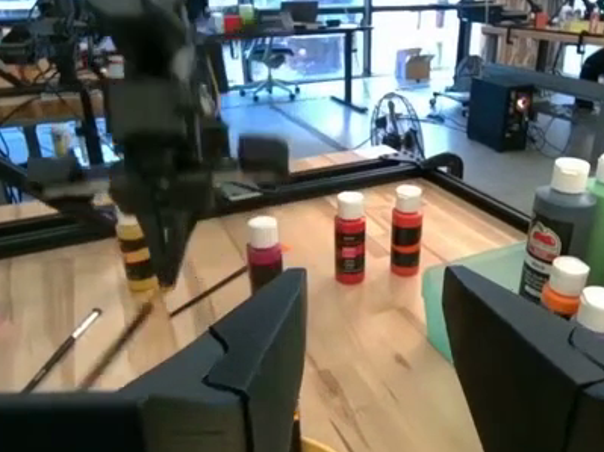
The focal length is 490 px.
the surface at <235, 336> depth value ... 7.3 centimetres
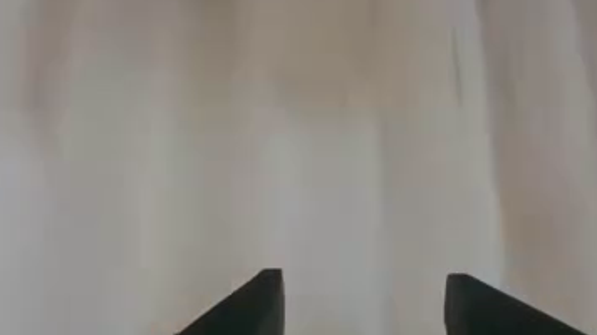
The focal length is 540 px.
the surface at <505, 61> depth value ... 22.8 centimetres
